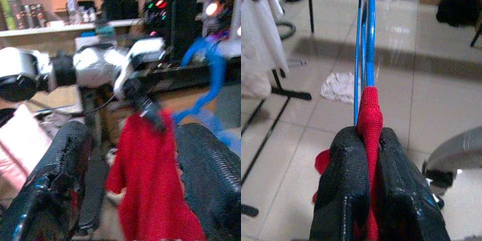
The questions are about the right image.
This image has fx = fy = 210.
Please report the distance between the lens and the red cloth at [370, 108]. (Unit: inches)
3.0 inches.

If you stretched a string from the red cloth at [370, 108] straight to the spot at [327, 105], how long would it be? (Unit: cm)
117.9 centimeters.

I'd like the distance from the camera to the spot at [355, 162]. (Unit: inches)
2.5 inches.

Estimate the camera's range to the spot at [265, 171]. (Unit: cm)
94.8 centimeters.

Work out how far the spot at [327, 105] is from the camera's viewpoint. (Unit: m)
1.231 meters.

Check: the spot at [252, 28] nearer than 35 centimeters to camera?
No.

